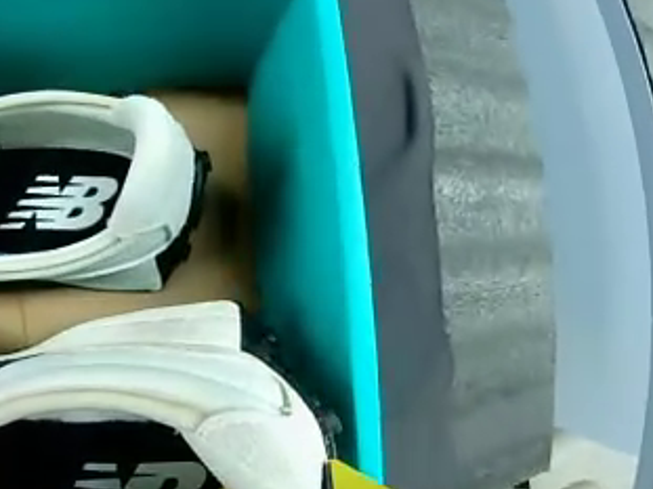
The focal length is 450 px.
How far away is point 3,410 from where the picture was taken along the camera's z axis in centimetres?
7.8

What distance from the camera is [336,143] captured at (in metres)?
0.144

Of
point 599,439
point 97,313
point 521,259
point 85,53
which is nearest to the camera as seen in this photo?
point 85,53

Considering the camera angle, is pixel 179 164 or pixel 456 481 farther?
pixel 456 481

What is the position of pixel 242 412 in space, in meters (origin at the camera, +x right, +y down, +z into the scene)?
(-0.018, 0.036, 0.090)

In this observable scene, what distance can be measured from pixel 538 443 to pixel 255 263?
0.306 metres

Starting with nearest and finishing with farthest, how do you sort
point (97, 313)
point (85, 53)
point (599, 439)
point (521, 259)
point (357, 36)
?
1. point (85, 53)
2. point (97, 313)
3. point (357, 36)
4. point (521, 259)
5. point (599, 439)

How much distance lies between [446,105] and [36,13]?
286 mm

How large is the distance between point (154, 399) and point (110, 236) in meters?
0.083

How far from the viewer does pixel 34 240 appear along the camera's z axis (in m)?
0.175

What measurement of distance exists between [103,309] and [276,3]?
0.186 meters

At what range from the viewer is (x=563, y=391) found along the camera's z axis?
67.7 centimetres

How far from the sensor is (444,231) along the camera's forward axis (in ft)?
1.050

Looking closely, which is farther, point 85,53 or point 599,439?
point 599,439

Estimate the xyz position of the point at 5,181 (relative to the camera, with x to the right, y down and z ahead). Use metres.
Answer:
(-0.155, -0.035, 0.173)

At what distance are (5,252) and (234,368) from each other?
0.146 m

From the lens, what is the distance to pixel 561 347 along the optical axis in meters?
0.686

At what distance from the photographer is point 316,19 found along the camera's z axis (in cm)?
14.8

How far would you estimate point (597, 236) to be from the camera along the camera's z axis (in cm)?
61.6

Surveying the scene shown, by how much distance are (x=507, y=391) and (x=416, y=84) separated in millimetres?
256

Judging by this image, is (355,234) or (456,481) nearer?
(355,234)

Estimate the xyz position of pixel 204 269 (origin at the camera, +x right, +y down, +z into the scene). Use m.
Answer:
(-0.071, 0.014, 0.254)

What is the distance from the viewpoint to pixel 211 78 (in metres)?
0.248
